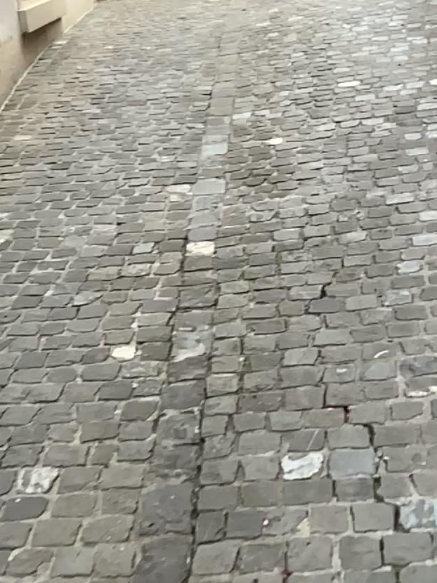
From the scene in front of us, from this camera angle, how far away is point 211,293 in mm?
3576

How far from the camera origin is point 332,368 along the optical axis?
302 cm

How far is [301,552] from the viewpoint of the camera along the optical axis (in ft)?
7.66

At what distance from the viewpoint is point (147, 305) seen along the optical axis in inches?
140

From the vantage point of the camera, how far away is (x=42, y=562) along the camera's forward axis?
2.42m

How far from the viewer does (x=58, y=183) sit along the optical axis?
189 inches

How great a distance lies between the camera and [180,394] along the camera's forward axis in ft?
9.89

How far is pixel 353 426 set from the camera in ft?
8.99

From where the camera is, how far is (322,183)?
4363 mm
